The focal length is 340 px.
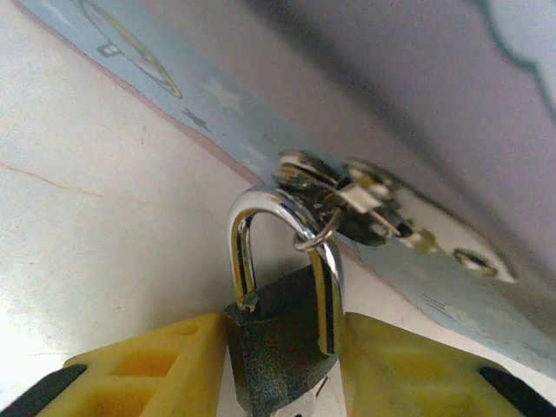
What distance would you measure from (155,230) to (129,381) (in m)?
0.038

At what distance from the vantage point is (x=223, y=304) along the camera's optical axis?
94mm

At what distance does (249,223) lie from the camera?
6.9cm

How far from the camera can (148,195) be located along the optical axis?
0.287 ft

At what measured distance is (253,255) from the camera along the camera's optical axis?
96 millimetres

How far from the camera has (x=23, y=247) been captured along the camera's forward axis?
8.0 centimetres

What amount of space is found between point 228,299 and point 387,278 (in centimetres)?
4.8

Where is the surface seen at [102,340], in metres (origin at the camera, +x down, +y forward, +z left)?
(0.034, 0.086, 0.044)

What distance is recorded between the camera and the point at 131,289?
87mm

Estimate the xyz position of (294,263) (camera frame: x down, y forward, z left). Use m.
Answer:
(0.016, 0.100, -0.005)

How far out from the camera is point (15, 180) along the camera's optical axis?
79 millimetres

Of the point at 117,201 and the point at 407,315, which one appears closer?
the point at 117,201

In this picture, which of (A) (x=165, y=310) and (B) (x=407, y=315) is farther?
(B) (x=407, y=315)

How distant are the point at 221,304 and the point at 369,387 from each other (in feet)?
0.145

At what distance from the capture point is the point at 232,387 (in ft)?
0.315

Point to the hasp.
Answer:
(365, 204)

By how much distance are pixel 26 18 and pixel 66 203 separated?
0.142ft

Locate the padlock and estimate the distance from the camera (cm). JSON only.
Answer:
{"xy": [274, 339], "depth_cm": 7.5}

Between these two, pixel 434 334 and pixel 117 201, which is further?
pixel 434 334
